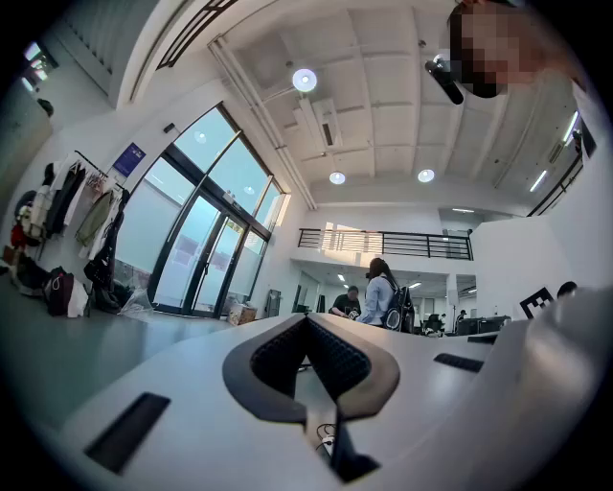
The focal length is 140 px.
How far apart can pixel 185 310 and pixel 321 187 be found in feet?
20.97

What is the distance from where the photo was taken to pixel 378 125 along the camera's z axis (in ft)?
11.69

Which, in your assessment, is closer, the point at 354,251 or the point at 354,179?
the point at 354,251

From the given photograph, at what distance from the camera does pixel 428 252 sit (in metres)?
3.83

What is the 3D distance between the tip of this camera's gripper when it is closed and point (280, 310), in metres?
5.49

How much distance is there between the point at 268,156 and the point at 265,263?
3.19 m

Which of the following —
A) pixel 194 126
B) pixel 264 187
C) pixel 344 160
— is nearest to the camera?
pixel 194 126

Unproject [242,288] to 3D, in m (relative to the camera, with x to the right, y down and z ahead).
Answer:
(-1.712, 1.233, 3.755)

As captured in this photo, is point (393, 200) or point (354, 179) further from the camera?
point (354, 179)

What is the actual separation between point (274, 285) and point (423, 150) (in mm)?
7095

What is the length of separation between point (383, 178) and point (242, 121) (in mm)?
5480

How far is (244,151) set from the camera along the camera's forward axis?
131.90 inches

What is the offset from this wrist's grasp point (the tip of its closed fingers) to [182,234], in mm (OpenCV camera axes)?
(-2278, -226, 2124)

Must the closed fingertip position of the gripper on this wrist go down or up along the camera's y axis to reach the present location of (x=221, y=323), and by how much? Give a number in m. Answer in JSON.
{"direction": "down", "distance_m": 1.741}

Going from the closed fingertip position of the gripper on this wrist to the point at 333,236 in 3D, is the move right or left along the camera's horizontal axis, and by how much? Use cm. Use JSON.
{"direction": "right", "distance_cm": 108.7}

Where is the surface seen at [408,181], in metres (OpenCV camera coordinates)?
(4.220, -2.523, 4.906)

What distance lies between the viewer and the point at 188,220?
90.88 inches

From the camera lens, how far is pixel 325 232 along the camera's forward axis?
5562 millimetres

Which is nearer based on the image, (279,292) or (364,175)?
(279,292)

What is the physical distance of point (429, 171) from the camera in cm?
338.6

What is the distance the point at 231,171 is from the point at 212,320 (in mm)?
3513

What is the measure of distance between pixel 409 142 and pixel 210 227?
648.3 cm

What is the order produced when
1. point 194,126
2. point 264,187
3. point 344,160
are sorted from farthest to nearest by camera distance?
point 344,160 → point 264,187 → point 194,126

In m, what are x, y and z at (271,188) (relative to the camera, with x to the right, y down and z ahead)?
(-1.119, -1.875, 4.676)

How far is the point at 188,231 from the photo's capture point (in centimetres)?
233.2

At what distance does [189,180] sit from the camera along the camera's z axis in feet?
7.20

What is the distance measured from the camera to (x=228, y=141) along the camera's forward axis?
2.82 metres
